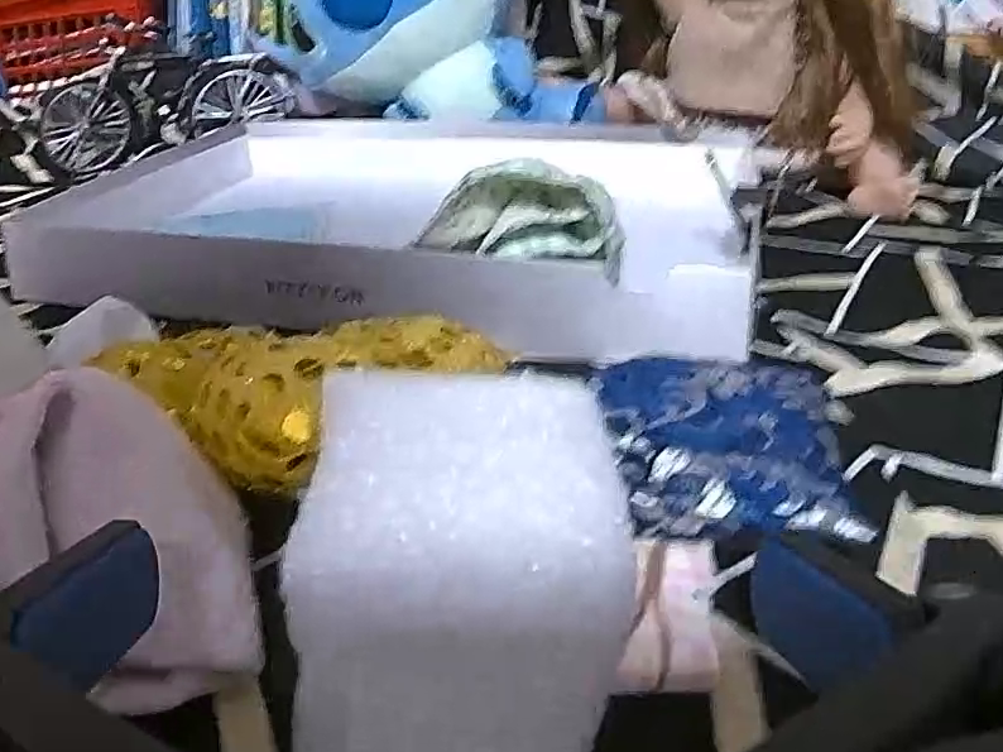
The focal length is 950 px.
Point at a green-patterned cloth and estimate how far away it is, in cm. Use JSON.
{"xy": [527, 228], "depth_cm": 30.6}
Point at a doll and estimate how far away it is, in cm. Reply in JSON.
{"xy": [754, 6], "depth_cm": 49.4}
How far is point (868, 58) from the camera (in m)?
0.46
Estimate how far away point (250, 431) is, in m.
0.19
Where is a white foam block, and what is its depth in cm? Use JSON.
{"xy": [464, 537], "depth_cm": 12.3}
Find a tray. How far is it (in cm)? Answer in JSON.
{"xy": [350, 291], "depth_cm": 32.0}
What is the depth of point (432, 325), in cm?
23.2
